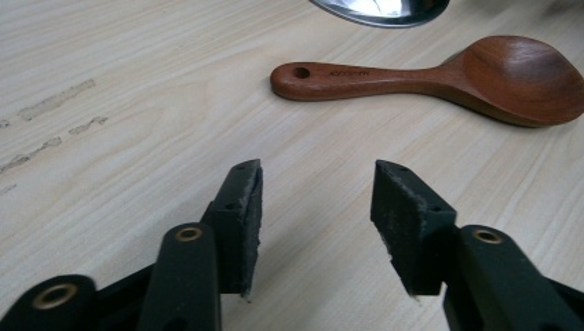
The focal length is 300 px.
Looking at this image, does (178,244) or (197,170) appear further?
(197,170)

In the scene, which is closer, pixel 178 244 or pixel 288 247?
pixel 178 244

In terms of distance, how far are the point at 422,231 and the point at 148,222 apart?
118mm

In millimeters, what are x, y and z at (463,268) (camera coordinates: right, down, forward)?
(37, 22, 65)

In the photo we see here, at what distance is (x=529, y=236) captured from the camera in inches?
6.39

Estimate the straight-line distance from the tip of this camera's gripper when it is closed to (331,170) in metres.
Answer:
0.051

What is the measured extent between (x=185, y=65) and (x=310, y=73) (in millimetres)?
76

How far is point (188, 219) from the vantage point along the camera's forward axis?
14.1 centimetres

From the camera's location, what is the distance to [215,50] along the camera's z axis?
7.45 inches

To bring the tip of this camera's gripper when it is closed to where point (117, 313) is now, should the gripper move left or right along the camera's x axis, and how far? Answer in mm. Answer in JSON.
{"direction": "left", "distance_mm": 45}

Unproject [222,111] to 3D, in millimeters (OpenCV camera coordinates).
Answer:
(-40, -31, 170)

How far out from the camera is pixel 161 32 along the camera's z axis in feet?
0.622

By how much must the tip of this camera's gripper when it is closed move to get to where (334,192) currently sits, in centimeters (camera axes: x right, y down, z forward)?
(1.2, 0.7, 4.4)

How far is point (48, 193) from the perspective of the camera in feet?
0.450

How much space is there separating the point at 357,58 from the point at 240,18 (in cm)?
8.5

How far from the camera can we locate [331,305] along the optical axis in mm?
133

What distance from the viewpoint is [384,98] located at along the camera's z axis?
191 mm

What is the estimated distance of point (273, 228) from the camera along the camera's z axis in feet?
0.475

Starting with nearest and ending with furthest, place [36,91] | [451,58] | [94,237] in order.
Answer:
[94,237] → [36,91] → [451,58]

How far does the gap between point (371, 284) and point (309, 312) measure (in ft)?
0.105

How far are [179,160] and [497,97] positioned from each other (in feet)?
0.646

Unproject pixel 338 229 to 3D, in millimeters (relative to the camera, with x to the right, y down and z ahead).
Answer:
(23, 32, 149)

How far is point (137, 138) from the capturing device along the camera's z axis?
15.5 cm

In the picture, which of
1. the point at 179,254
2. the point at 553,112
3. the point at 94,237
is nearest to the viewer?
the point at 179,254

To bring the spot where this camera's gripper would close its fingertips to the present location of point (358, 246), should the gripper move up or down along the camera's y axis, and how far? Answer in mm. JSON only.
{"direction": "down", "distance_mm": 32}

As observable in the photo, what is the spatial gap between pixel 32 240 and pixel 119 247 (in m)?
0.036

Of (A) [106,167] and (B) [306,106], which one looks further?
(B) [306,106]
